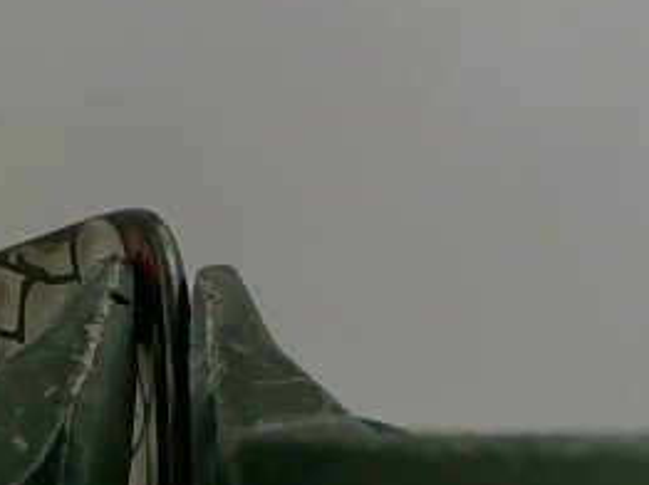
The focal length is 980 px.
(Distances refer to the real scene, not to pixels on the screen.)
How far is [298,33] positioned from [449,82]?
0.09m

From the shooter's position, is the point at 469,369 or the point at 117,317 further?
the point at 469,369

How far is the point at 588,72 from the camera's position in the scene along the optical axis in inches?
20.53

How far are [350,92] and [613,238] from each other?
216mm

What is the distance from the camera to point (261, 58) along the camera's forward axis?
43.0 cm

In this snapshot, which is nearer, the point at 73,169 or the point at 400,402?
the point at 73,169

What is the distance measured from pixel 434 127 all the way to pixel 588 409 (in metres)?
0.27

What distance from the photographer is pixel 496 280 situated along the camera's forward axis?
0.57m

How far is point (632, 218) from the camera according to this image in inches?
23.40

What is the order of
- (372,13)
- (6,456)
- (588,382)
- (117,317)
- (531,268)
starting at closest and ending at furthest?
(6,456) → (117,317) → (372,13) → (531,268) → (588,382)

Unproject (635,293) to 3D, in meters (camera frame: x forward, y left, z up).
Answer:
(0.629, -0.189, -0.030)

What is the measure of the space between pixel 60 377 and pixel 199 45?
334 mm

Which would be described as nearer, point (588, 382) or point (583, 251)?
point (583, 251)

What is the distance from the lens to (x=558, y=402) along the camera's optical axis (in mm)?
646

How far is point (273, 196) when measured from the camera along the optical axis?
1.535 feet

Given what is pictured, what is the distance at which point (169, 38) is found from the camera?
40.5 cm

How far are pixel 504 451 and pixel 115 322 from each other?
0.275 ft

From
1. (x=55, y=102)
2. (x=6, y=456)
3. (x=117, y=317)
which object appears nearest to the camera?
(x=6, y=456)

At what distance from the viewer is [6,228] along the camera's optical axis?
0.41 metres

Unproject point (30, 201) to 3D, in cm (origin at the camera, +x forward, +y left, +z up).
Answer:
(40.9, 12.7, 1.7)

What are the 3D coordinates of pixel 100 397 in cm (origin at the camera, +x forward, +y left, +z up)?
(9.3, 2.2, -1.5)

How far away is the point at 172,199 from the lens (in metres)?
0.44

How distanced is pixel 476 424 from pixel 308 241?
19.8 centimetres
